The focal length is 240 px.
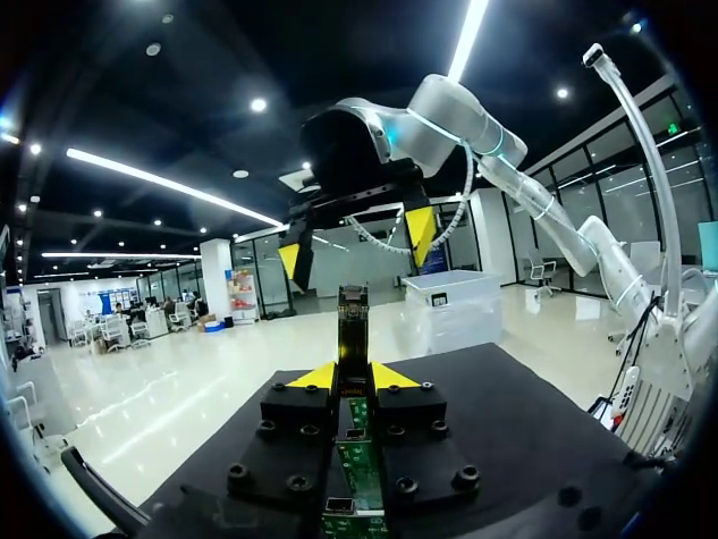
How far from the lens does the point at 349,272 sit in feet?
18.384

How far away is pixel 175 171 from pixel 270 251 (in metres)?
3.584

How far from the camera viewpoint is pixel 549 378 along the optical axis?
1325 millimetres

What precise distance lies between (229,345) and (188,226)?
9.408 feet

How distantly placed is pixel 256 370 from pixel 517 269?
5957 mm

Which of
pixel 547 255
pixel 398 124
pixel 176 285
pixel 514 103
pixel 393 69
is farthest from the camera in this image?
pixel 176 285

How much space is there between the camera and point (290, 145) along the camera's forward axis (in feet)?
8.926

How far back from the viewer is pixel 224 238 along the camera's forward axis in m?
5.765

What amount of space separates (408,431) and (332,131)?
0.218 m

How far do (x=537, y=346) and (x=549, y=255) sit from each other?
325.9cm

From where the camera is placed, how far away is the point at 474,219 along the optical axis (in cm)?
536.7

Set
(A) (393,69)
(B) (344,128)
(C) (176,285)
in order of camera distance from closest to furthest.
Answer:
1. (B) (344,128)
2. (A) (393,69)
3. (C) (176,285)

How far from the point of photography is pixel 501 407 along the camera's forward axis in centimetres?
32.5

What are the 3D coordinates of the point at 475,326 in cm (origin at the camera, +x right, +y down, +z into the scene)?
(123.0, 59.3, 225.4)

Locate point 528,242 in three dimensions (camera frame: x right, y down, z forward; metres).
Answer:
(4.001, -0.665, 4.611)

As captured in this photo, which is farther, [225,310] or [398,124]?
[225,310]

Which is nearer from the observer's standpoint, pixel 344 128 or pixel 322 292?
pixel 344 128

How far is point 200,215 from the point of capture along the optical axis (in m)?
4.036

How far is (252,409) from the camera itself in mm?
451

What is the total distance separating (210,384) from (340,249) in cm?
409.7

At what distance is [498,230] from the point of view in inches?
198.71

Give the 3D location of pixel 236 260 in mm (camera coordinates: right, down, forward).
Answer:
(-3298, -256, 5844)

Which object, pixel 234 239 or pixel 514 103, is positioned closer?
pixel 514 103
